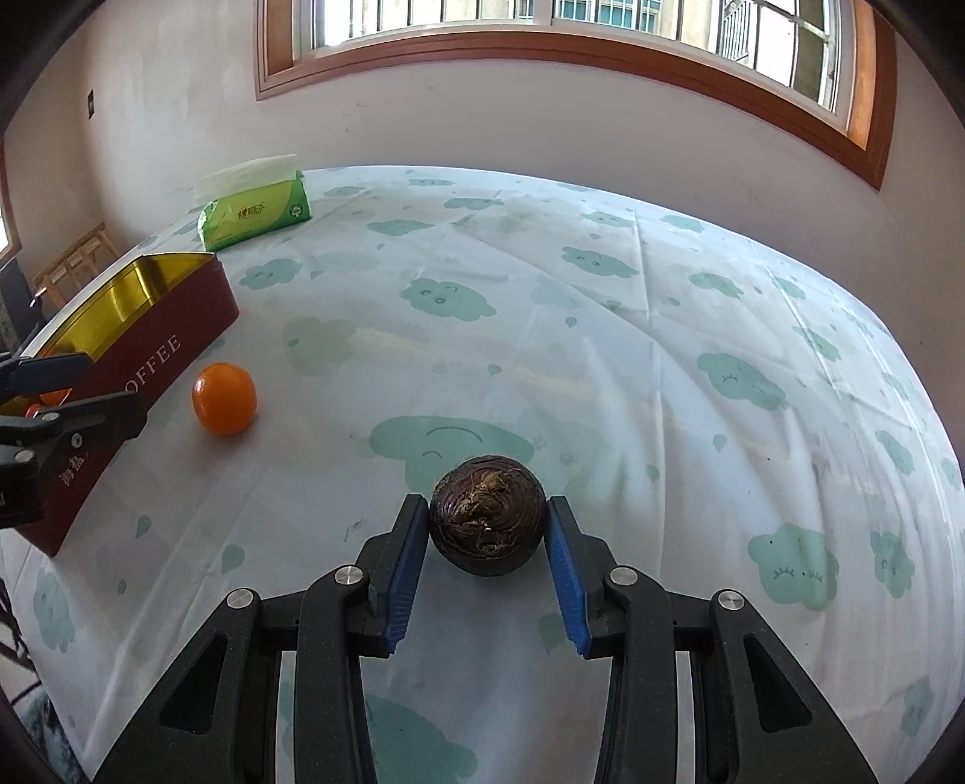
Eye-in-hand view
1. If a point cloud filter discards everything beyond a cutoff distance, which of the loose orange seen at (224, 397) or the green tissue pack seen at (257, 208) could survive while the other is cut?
The loose orange
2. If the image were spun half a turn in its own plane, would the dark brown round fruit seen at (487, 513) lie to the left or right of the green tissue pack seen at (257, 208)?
Left
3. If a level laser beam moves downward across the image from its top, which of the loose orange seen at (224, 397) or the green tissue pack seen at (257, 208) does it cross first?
The green tissue pack
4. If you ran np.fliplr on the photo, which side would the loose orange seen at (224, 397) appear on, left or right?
Right
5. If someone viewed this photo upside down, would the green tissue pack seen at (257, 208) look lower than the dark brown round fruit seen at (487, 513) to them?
Yes
